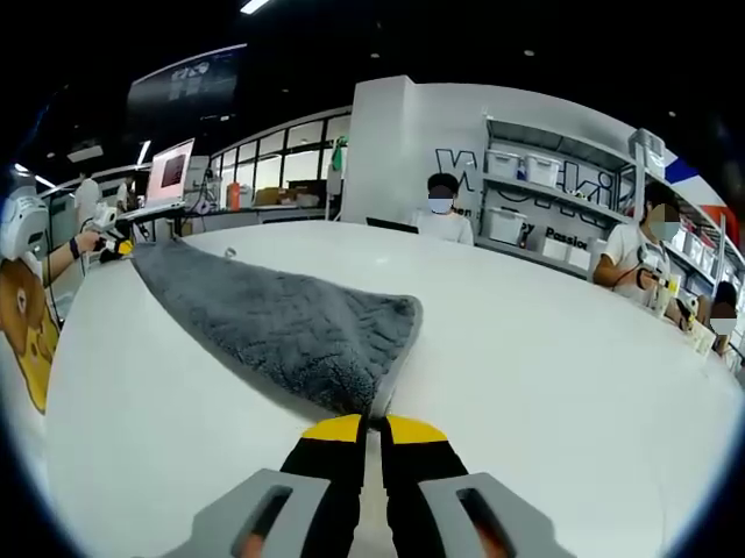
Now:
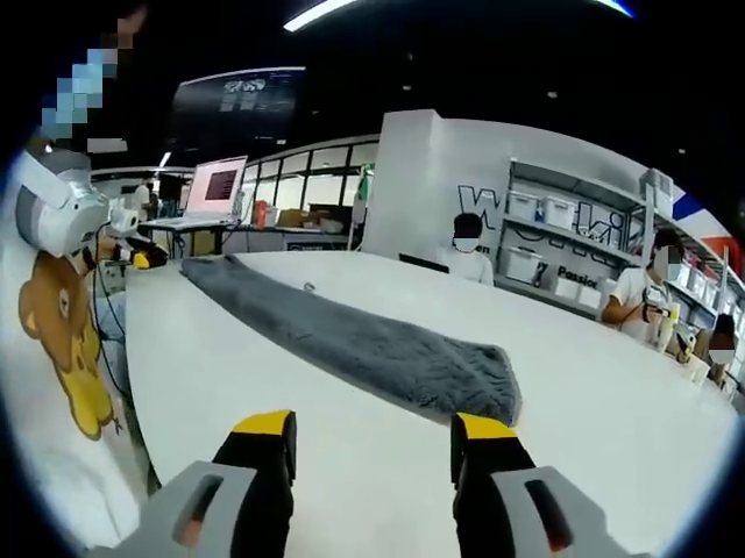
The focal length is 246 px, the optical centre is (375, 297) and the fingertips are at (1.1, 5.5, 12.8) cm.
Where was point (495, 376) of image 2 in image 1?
[385, 338]
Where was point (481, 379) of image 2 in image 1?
[353, 337]
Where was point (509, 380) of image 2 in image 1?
[403, 344]
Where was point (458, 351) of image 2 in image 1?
[352, 305]
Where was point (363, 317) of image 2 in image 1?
[262, 276]
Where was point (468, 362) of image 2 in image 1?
[359, 318]
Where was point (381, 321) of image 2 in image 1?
[279, 277]
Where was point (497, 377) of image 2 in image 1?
[389, 339]
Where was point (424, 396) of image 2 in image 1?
[253, 358]
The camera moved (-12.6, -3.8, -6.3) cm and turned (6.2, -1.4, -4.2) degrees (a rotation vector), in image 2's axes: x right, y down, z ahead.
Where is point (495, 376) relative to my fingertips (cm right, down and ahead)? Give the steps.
Match in image 1: (385, 338)
Lens distortion: too large to triangulate
Estimated depth ≈ 23.2 cm
Right of the camera ≈ 12.9 cm
Down from the camera ≈ 8.5 cm
From the fingertips = (right, down, depth) - fingertips = (12.9, 8.5, 23.2) - (1.1, 5.5, 12.8) = (11.8, 3.0, 10.4) cm
Between the fingers? no
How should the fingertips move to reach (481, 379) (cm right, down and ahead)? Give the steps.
Match in image 1: (353, 337)
Lens distortion: too large to triangulate
Estimated depth ≈ 22.4 cm
Right of the camera ≈ 10.8 cm
Down from the camera ≈ 8.4 cm
From the fingertips = (right, down, depth) - fingertips = (10.8, 8.4, 22.4) - (1.1, 5.5, 12.8) = (9.7, 2.9, 9.6) cm
Between the fingers? no
